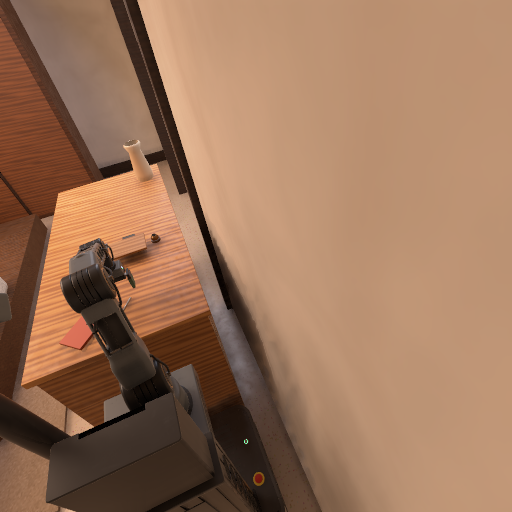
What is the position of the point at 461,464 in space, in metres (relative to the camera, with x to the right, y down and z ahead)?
(0.153, 0.155, 0.230)

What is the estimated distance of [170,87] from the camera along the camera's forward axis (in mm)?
1090

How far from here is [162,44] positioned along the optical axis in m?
0.903

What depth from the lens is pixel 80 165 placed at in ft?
11.194

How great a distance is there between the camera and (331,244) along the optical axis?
0.307 meters

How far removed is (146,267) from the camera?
4.421 feet

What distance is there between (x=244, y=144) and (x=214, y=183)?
0.456m

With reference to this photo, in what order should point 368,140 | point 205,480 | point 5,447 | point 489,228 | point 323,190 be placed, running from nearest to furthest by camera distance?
point 489,228 < point 368,140 < point 323,190 < point 205,480 < point 5,447

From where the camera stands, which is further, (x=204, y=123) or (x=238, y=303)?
(x=238, y=303)

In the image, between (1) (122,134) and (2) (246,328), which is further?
(1) (122,134)

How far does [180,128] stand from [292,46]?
1130 millimetres

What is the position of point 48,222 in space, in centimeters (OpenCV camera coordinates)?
(-236.9, -38.2, 354.0)

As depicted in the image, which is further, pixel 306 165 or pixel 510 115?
pixel 306 165

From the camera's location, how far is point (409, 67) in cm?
15.1

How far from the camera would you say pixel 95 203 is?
72.06 inches

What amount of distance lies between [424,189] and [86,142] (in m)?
4.640

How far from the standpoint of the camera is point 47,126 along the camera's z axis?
10.139ft

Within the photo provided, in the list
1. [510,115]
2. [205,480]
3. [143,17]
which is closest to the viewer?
[510,115]

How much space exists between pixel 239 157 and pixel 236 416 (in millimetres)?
1353

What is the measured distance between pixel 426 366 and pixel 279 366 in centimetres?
82.0

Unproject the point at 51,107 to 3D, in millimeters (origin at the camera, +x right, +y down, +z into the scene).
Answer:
(-1999, -1452, 3032)

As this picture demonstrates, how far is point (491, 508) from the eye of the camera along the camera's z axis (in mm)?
215

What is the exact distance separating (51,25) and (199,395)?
4091 mm
